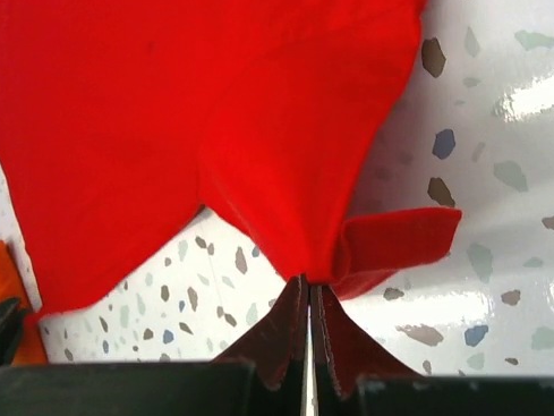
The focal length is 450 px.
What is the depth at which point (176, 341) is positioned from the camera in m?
0.408

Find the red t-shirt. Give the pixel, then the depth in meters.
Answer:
(170, 86), 0.366 meters

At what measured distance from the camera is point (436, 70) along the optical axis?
230 mm

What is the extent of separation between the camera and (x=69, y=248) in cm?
51.5

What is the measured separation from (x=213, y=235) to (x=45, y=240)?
0.299 meters

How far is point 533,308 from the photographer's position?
209 millimetres

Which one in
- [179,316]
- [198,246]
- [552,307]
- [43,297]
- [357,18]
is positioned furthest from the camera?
[43,297]

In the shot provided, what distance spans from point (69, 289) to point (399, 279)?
0.416 meters

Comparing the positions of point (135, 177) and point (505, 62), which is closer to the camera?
point (505, 62)

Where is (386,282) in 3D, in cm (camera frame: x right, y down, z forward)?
(6.6, 4.5, 26.1)

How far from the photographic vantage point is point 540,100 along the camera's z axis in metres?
0.199

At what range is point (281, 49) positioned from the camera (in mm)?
279

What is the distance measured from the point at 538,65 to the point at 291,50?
13.7cm

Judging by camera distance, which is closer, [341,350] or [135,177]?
[341,350]

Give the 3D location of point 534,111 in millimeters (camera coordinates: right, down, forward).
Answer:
(121, -45, 201)

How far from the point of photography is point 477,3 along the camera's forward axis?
213mm

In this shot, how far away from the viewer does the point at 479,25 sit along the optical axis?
213 millimetres

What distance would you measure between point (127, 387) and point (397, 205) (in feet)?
0.766
